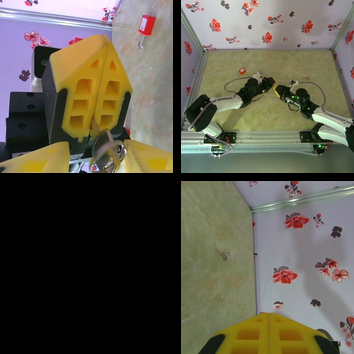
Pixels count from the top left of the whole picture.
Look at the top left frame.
[INFO] pixel x=20, y=2 distance from lens: 735 mm
[INFO] pixel x=149, y=85 ↔ pixel x=20, y=2 distance: 684 mm
[INFO] measured distance pixel x=74, y=142 to pixel x=151, y=163: 51 mm
[INFO] d(pixel x=145, y=92, pixel x=105, y=42): 365 mm
